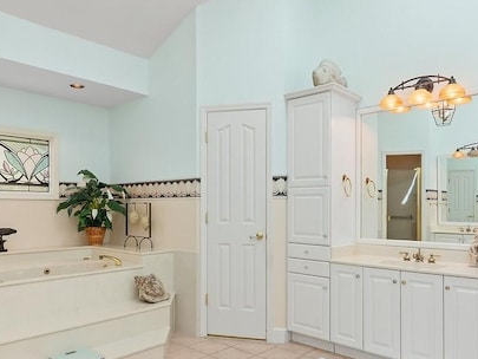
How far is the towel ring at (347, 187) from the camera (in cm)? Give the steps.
Edges: (345, 174), (349, 197)
Actual size ≈ 21.0 cm
Size in the image = √((349 - 345)² + (197 - 174)²) = 23 px
Focal length ≈ 400 px
Distance = focal length · actual size / size in the image = 400 · 21.0 / 23 = 365.2 cm
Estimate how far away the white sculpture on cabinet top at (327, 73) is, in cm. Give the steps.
Edges: (312, 80), (346, 80)
Actual size ≈ 29.7 cm
Size in the image = 346 - 312 = 34 px
Distance = focal length · actual size / size in the image = 400 · 29.7 / 34 = 349.4 cm
